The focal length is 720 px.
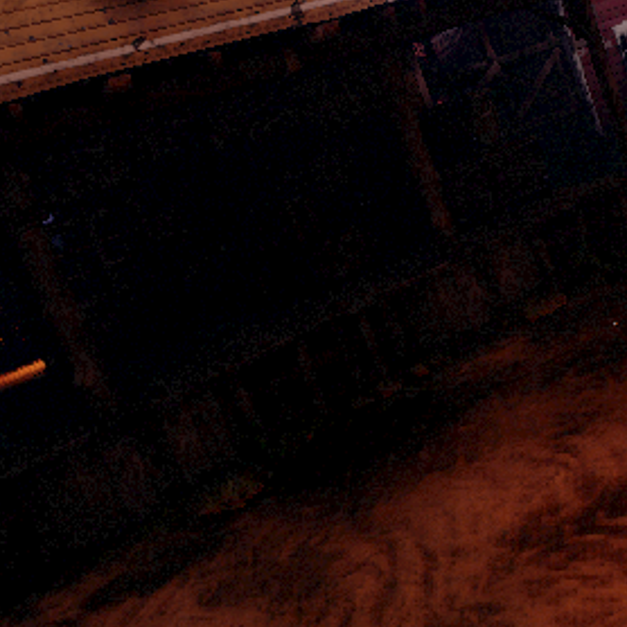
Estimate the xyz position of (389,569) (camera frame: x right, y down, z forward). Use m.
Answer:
(0.48, 1.50, 4.34)

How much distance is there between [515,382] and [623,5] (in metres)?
14.5

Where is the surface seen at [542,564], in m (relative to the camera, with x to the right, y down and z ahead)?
(1.22, 1.30, 3.74)

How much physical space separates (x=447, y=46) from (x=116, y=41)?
39.8 feet

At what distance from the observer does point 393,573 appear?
4271 millimetres

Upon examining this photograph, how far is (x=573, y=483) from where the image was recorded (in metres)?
4.36

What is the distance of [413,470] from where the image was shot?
5.50m

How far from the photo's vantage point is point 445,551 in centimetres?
425

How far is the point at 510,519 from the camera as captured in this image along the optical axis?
4.24 meters

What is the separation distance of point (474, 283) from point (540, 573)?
4.73 m

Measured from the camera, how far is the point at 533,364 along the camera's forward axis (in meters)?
6.61

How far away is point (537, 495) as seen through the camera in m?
4.35

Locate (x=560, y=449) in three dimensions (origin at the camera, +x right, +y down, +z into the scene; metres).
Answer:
(1.71, 0.92, 4.82)

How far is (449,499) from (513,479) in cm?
44

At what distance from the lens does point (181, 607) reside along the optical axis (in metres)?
4.96

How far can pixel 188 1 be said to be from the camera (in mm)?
10721
